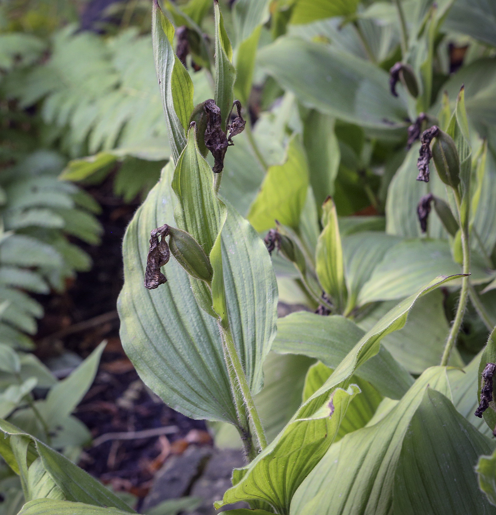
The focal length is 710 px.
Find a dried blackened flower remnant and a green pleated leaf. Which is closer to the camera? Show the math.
Dried blackened flower remnant: pixel (215, 135), depth ≈ 33.3 cm
Green pleated leaf: pixel (184, 324), depth ≈ 38.4 cm
Comparison: 33.3 < 38.4
Closer: dried blackened flower remnant
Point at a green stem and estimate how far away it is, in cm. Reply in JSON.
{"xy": [464, 287], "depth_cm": 38.9}
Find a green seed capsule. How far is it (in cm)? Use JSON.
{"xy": [446, 159], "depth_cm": 35.7}
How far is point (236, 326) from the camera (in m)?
0.370
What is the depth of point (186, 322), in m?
0.384
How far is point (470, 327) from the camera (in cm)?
52.3
